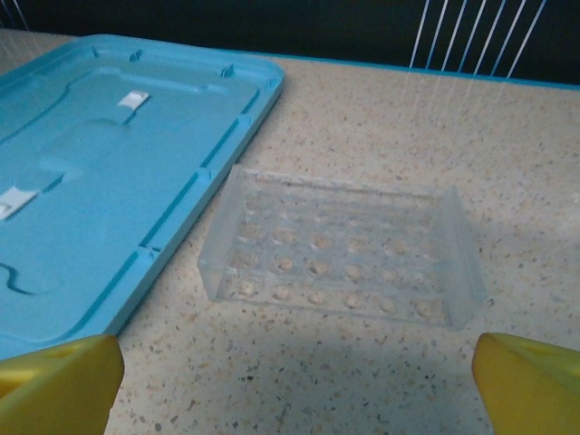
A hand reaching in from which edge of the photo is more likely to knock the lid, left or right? left
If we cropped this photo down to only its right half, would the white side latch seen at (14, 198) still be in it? no
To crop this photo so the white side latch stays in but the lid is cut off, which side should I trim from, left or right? right
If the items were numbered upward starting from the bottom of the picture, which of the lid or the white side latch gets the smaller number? the white side latch
